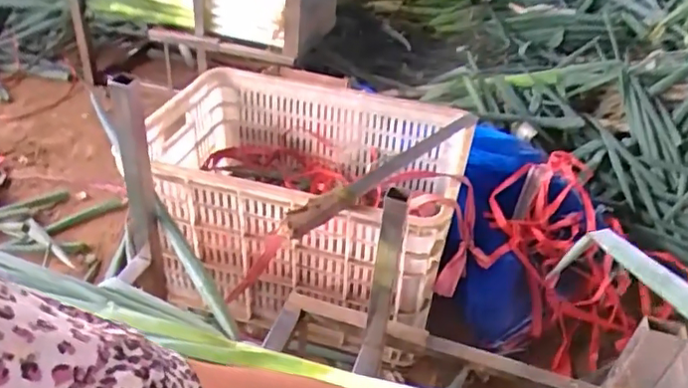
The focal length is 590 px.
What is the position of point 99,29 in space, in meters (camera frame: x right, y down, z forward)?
(-0.842, -0.568, 2.037)

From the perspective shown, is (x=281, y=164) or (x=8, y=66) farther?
(x=8, y=66)

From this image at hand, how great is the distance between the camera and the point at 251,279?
0.96 m

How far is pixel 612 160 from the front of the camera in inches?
54.77

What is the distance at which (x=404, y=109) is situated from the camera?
105.0 cm

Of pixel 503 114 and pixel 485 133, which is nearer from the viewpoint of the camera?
pixel 485 133

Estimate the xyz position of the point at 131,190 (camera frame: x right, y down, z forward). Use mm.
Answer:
(-296, -5, 823)

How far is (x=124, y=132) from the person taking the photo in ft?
2.55

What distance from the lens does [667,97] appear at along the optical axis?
143.3 cm

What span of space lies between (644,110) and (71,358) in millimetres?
1494

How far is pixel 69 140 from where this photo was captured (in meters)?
1.47

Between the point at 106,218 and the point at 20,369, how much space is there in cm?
118.8

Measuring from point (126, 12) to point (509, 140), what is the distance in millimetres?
1020

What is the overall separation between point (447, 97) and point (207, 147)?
0.67 meters

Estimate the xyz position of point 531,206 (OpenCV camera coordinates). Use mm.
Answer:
(369, 24, 1162)

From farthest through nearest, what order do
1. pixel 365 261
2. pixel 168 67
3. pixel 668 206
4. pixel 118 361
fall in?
pixel 168 67 > pixel 668 206 > pixel 365 261 > pixel 118 361

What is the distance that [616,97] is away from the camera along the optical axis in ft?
5.00

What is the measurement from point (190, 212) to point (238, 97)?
0.34 meters

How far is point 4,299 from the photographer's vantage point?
0.664 feet

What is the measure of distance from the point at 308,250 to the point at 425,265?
7.04 inches

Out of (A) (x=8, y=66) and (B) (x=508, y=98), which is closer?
(B) (x=508, y=98)

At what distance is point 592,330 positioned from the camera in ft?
3.41

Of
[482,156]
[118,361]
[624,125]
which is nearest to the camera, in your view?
[118,361]
